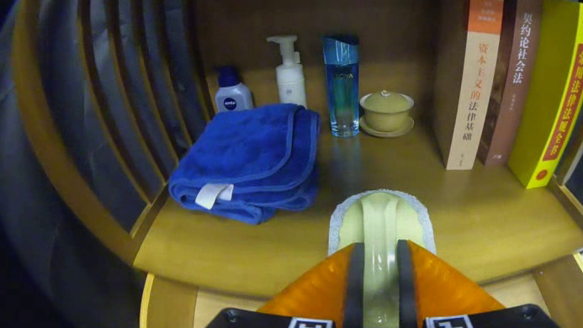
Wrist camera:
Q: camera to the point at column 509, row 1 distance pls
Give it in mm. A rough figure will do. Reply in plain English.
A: 180 mm from the camera.
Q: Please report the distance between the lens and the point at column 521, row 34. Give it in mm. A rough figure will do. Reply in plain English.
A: It's about 194 mm away.
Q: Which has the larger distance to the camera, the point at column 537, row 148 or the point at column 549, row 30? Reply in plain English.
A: Looks like the point at column 537, row 148.
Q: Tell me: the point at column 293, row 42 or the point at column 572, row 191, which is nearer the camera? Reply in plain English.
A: Should be the point at column 572, row 191.
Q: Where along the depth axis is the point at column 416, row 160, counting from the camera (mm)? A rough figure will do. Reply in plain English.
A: I'd say 368 mm.
